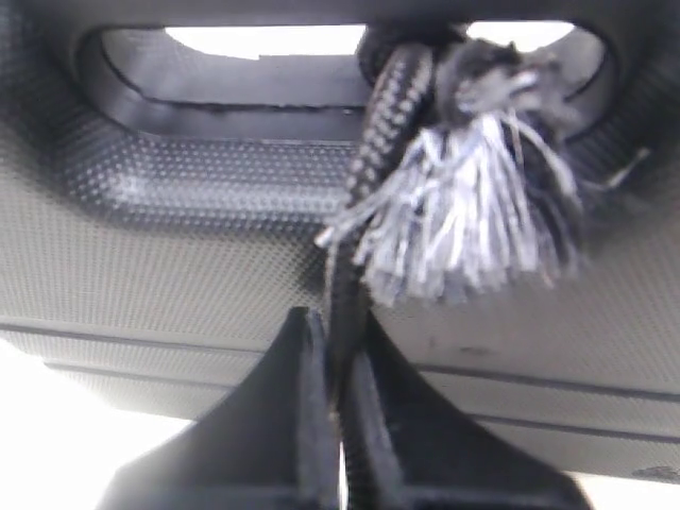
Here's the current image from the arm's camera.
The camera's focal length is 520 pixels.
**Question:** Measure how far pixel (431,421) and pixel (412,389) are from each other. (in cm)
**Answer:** 1.1 cm

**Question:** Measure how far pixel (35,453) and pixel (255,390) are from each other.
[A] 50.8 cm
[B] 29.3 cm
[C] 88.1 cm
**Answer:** B

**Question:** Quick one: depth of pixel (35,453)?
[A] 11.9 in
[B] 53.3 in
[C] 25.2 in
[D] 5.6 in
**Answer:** A

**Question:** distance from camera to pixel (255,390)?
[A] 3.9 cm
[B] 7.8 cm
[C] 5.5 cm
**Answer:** B

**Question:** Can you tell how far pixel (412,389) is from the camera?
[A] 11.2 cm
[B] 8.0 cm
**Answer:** B

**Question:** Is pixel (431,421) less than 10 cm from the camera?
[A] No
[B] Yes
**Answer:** B

